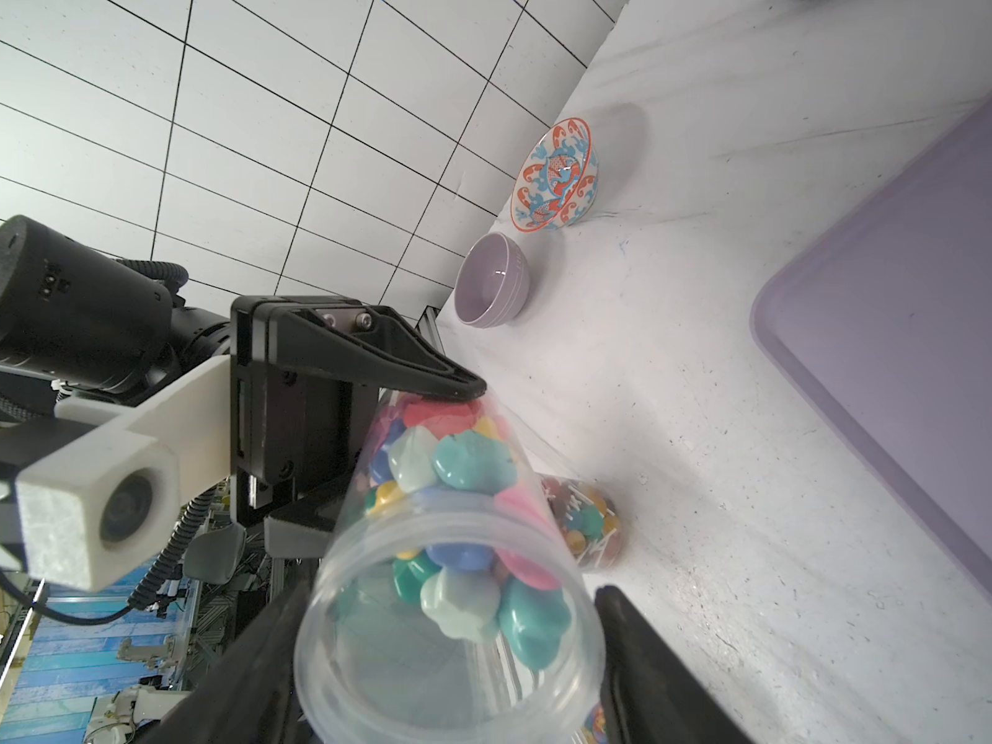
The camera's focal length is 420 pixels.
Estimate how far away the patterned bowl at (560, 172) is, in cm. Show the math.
True size ≈ 12.5 cm
Edges: (552, 229), (557, 123)
Apparent size = √((557 - 552)² + (229 - 123)²) = 106 px
Distance = focal length · true size / apparent size = 420 · 12.5 / 106 = 49.5 cm
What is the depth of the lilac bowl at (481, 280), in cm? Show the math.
True size ≈ 11.5 cm
Edges: (491, 233), (491, 326)
Apparent size = 326 - 233 = 93 px
Distance = focal length · true size / apparent size = 420 · 11.5 / 93 = 51.9 cm
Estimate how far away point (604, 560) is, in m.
0.347
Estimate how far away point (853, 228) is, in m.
0.266
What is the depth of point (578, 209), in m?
0.458
